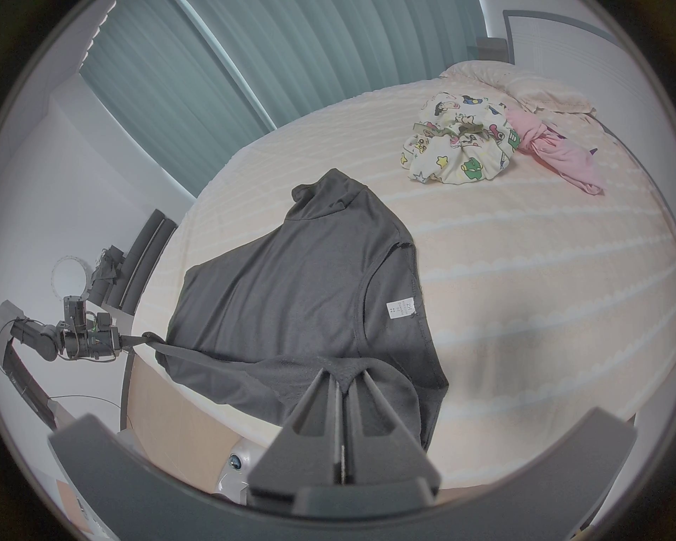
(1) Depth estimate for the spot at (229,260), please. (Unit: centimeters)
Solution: 39.1 centimeters
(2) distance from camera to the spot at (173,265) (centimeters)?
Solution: 58.7 centimeters
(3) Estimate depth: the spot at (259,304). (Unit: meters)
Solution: 0.293 meters
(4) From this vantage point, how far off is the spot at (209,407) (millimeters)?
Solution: 237 millimeters
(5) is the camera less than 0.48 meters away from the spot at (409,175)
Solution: Yes
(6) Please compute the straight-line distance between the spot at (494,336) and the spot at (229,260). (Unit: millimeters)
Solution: 494 millimeters
